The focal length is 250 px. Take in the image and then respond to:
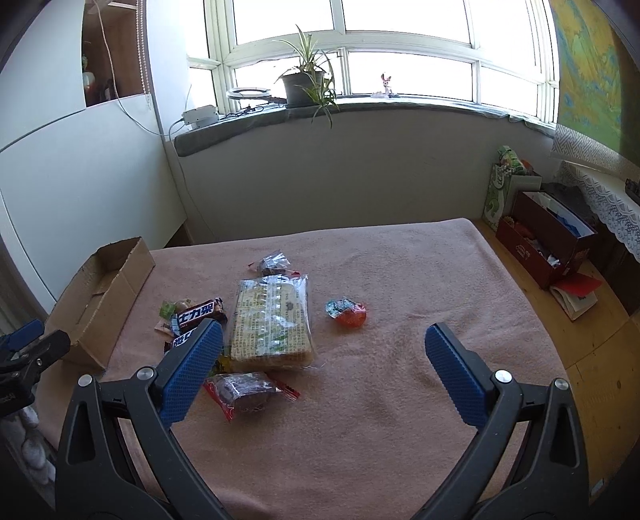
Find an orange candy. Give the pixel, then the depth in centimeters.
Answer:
(348,313), 26.1 centimeters

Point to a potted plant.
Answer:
[304, 86]

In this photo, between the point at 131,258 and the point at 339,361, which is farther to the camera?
the point at 131,258

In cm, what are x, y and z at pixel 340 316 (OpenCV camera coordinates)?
(2.1, 6.8, 25.8)

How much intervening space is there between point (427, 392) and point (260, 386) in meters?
0.151

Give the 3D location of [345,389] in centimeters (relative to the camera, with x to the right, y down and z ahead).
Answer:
(2.3, 12.6, 20.3)

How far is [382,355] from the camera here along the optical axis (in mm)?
225

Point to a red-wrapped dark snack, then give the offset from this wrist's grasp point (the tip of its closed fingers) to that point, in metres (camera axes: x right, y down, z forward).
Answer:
[246, 391], offset (-0.061, 0.077, 0.042)

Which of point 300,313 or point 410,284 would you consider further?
point 410,284

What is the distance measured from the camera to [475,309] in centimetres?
24.7

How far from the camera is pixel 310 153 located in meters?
0.727

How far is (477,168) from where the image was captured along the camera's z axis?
73.2 cm

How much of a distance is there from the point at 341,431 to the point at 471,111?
0.910m

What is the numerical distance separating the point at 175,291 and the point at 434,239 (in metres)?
0.422

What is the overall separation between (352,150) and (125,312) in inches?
28.52

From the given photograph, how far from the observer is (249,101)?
3.612 ft

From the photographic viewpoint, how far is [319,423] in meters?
0.178

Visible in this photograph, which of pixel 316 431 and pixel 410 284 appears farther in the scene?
pixel 410 284

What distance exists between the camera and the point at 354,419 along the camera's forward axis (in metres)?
0.176

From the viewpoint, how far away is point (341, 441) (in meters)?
0.161
